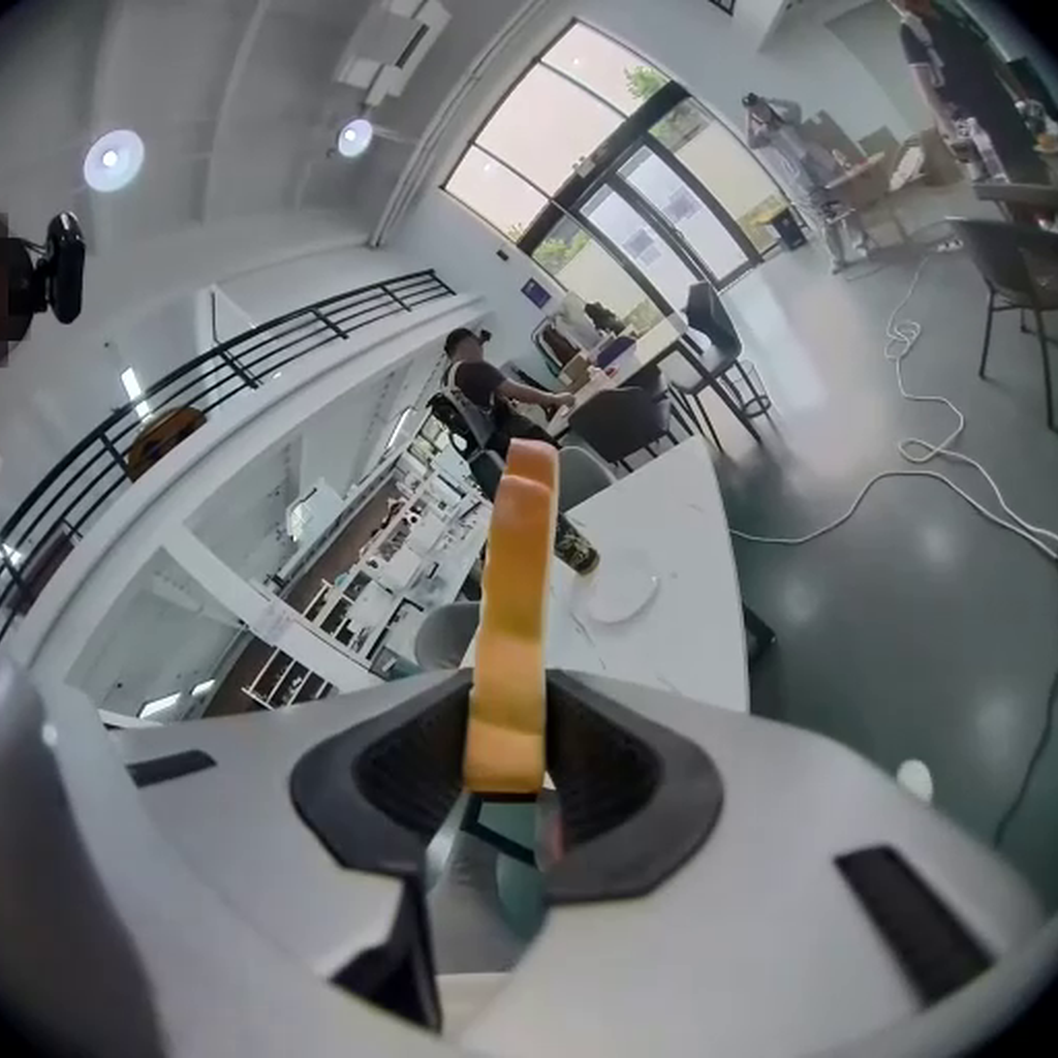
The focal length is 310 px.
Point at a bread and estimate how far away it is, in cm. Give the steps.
Position in the image: (509, 610)
Edges: (480, 616), (546, 619)
Size in the image = sqrt((546 - 480)^2 + (619 - 616)^2) = 66 px
Physical size: about 2.2 cm
Depth = focal length * physical size / size in the image = 310 * 2.2 / 66 = 10.3 cm
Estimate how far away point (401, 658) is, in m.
2.198
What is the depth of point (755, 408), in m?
1.595
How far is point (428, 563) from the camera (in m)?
2.846
